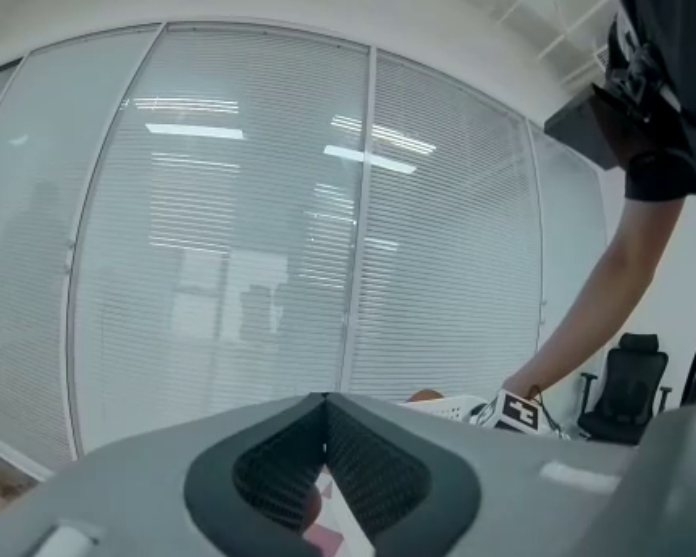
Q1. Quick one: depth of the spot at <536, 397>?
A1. around 287 mm

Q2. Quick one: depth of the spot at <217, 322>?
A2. around 772 mm

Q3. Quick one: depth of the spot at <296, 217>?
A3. around 859 mm

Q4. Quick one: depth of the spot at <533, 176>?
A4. around 1239 mm

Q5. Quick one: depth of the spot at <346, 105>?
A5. around 935 mm

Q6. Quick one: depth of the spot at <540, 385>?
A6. around 296 mm

